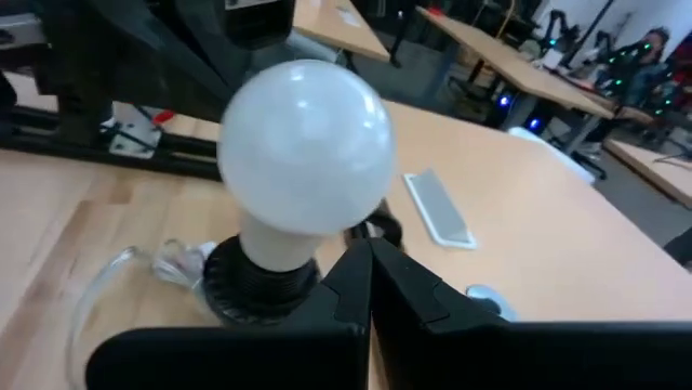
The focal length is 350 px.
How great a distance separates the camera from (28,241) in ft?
1.12

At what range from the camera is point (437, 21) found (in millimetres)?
3211

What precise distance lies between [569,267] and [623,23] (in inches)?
199.13

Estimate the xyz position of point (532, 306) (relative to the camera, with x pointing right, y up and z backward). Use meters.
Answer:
(0.283, -0.168, -0.522)

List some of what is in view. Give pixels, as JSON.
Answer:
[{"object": "black socket", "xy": [261, 284]}]

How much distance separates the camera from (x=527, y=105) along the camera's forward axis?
2.49m

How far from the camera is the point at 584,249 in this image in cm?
71.9

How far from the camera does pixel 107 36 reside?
0.460ft

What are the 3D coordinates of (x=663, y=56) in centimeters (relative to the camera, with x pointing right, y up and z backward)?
(280.6, 119.2, -305.1)

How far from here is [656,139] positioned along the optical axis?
3.19 meters

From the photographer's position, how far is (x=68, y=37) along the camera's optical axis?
141 mm

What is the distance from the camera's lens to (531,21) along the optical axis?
3439 mm

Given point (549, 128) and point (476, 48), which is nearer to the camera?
point (476, 48)

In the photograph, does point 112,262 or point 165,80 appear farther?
point 112,262

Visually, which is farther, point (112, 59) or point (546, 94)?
point (546, 94)

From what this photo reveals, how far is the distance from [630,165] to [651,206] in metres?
2.52

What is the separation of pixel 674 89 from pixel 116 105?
419.0 cm

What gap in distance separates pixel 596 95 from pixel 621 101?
0.19 m
